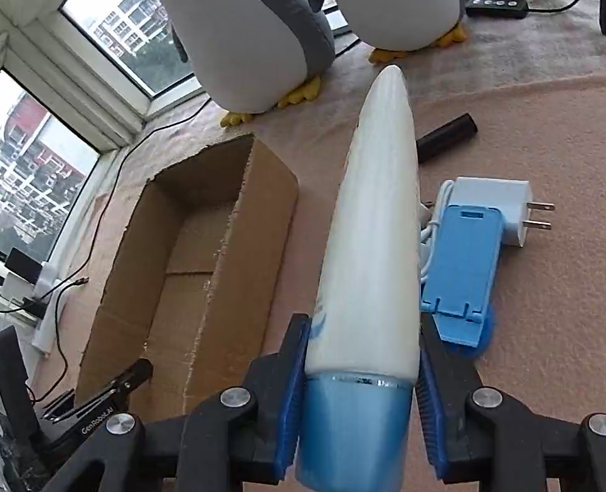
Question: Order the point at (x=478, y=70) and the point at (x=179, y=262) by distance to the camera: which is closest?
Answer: The point at (x=478, y=70)

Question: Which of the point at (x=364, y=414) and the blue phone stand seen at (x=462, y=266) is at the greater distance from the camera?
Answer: The blue phone stand seen at (x=462, y=266)

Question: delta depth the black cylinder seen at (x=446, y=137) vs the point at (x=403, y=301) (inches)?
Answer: 6.1 inches

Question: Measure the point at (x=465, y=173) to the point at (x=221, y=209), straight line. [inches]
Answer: 9.4 inches

